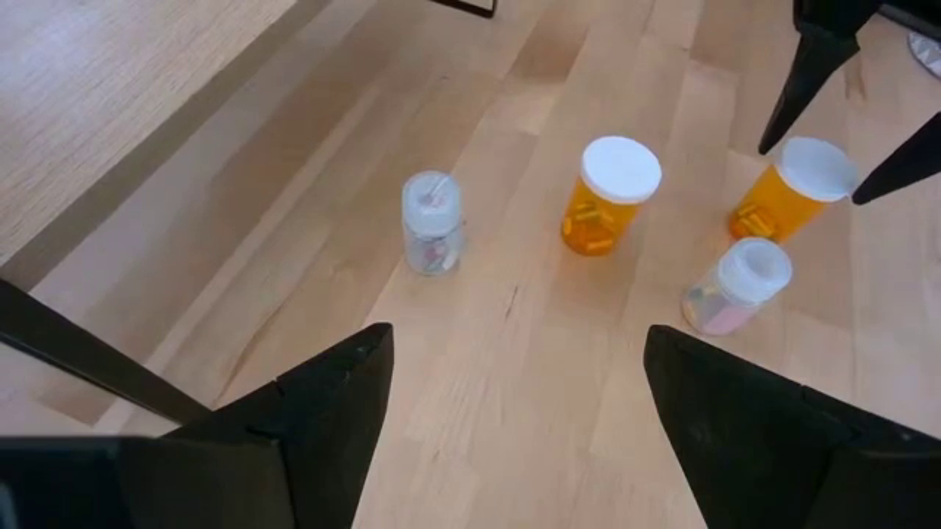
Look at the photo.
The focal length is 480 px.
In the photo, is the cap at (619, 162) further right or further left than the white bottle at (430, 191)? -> Right.
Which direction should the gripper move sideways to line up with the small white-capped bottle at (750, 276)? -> Right.
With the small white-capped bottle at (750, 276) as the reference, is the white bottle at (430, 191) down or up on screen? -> Up.
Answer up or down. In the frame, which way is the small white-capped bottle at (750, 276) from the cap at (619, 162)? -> Down.
